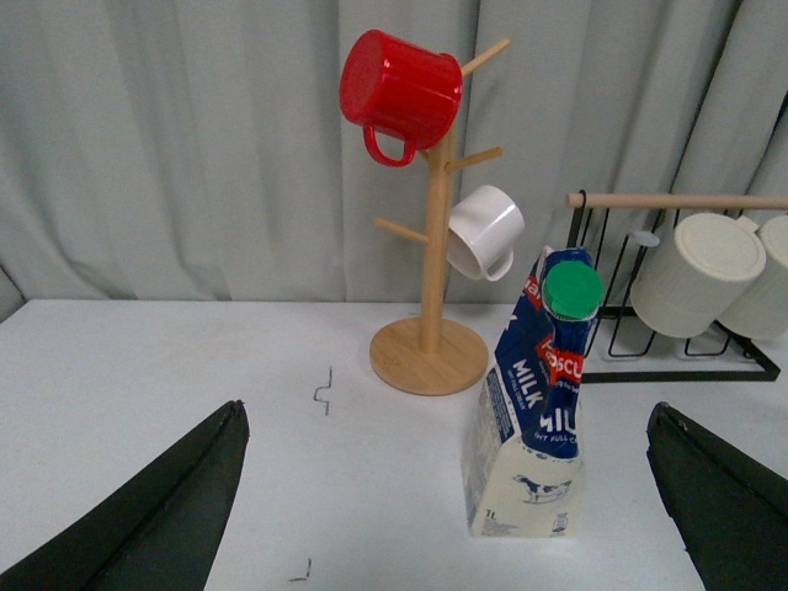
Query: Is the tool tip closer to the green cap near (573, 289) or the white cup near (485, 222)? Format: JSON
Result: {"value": "green cap"}
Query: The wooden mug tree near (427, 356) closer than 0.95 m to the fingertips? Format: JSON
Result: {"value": true}
